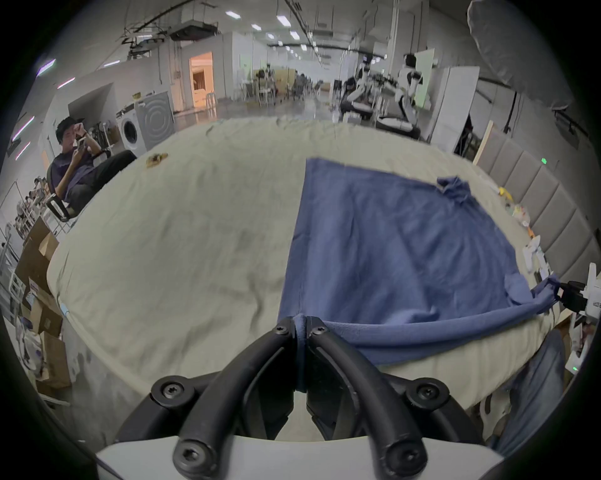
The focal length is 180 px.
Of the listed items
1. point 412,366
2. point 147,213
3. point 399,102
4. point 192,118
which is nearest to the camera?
point 412,366

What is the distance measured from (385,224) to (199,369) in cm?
34.5

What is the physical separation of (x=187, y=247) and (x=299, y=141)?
49.0 centimetres

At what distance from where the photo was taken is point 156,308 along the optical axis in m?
0.17

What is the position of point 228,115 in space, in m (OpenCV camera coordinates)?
(-1.733, -2.987, 3.338)

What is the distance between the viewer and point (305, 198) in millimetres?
327

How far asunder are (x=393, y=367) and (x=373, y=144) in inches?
28.36

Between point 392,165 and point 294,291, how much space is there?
495mm

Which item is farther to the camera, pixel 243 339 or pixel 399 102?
pixel 399 102

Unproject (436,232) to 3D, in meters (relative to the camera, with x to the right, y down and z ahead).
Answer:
(0.275, -0.017, 0.293)

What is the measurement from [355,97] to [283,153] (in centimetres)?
393.0

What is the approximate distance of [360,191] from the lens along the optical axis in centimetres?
35.5

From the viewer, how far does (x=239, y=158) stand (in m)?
0.44

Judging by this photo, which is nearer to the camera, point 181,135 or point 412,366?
point 412,366

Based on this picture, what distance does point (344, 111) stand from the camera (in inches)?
119.28

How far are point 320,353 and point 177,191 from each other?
425 mm

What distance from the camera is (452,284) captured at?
0.21m

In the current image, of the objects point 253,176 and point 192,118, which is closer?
point 253,176

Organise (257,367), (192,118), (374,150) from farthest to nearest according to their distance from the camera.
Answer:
1. (192,118)
2. (374,150)
3. (257,367)

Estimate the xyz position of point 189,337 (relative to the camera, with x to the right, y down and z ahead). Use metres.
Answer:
(-0.127, 0.111, 0.159)

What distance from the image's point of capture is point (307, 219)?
287 millimetres

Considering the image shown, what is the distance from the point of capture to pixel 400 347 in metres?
0.13

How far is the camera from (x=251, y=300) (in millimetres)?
196
